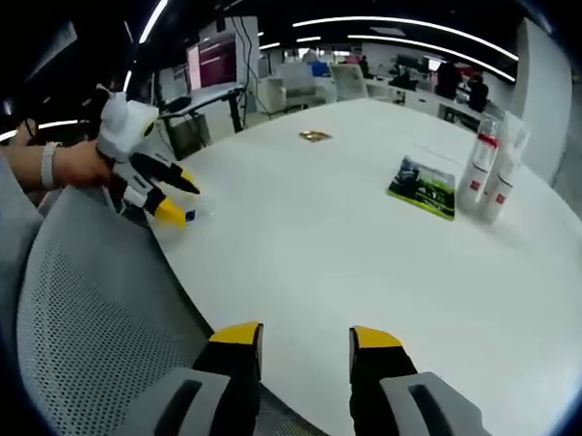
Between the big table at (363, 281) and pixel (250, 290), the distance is 0.112 metres.
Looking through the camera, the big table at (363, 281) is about 0.185 metres away.
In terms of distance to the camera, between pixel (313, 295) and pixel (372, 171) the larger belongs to pixel (372, 171).
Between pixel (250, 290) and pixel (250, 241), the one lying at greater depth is pixel (250, 241).
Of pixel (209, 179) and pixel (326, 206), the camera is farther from pixel (209, 179).
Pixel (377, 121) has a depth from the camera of 0.591 metres.
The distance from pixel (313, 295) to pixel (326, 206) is 0.130 metres.
